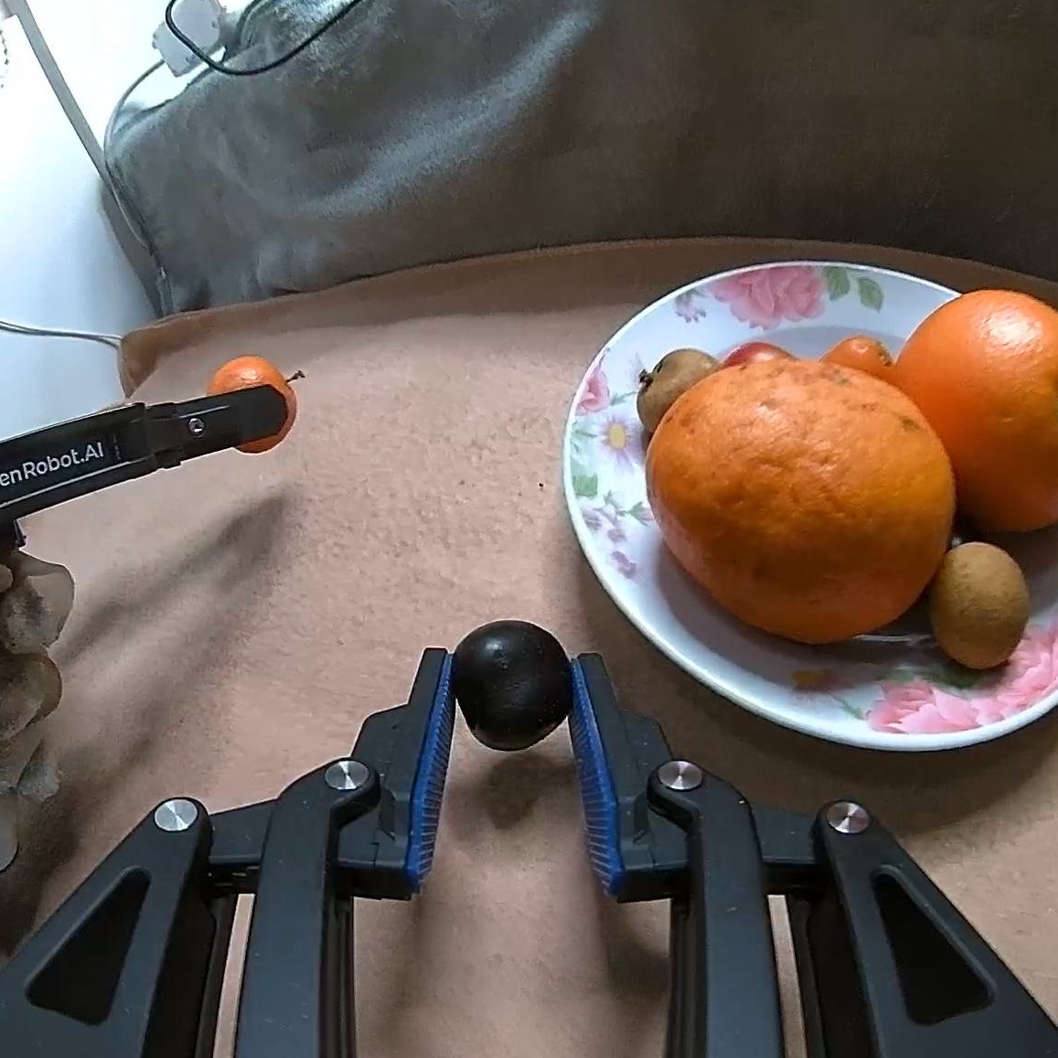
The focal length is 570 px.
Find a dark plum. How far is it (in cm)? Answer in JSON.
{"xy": [512, 697], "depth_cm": 10.4}
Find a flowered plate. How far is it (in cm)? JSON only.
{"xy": [821, 690], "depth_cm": 10.1}
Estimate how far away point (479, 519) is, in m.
0.19
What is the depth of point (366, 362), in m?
0.28
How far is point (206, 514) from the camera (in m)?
0.24
